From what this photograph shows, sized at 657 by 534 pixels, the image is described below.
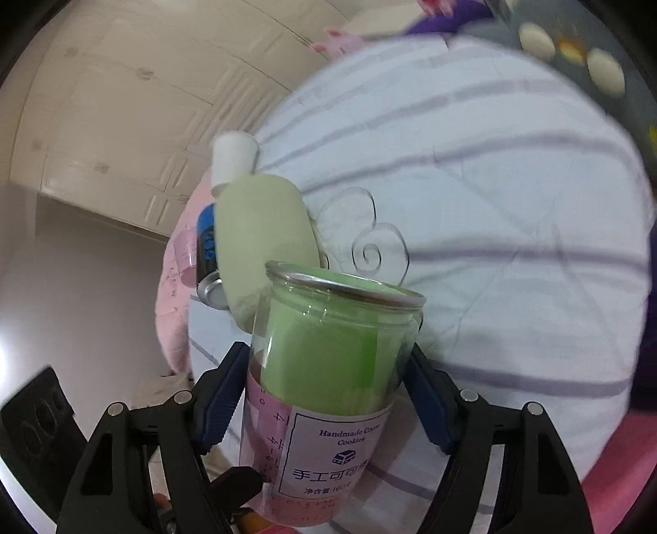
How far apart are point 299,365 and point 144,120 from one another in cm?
206.3

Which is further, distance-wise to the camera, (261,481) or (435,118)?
(435,118)

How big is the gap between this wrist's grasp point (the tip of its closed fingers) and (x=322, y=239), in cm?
9.3

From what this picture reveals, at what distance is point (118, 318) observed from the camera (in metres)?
2.200

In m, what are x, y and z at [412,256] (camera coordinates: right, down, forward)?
(0.050, -0.014, 0.136)

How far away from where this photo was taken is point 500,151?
4.11 inches

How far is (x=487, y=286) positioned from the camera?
0.102 m

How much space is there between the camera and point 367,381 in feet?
0.268

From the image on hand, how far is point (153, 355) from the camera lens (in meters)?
2.401

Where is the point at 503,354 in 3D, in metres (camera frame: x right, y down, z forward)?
(0.080, 0.032, 0.089)

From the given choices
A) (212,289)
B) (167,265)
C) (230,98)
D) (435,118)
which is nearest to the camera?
(435,118)

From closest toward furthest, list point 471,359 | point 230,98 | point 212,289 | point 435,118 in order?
point 471,359
point 435,118
point 212,289
point 230,98

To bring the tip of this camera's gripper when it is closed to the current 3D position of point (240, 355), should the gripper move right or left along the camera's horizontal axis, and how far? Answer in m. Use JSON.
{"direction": "left", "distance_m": 0.037}

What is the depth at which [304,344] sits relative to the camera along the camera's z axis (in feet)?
0.261

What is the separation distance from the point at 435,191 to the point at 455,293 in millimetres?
62

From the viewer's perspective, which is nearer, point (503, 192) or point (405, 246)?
point (503, 192)

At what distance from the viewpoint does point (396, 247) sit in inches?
5.69

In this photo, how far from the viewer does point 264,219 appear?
0.495 feet

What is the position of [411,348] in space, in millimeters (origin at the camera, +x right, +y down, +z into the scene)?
(37, 28, 99)

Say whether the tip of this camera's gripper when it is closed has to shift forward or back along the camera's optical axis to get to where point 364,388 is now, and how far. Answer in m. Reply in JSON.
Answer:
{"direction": "back", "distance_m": 0.048}

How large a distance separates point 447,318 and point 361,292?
6.3 centimetres

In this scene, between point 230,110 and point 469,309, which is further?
point 230,110

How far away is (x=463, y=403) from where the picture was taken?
69 millimetres

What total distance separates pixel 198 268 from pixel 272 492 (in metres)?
0.198

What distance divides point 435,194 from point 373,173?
2.22 inches

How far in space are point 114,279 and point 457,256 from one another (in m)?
3.383

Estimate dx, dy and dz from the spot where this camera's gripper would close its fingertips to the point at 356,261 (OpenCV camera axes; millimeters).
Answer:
(20, -49, 35)
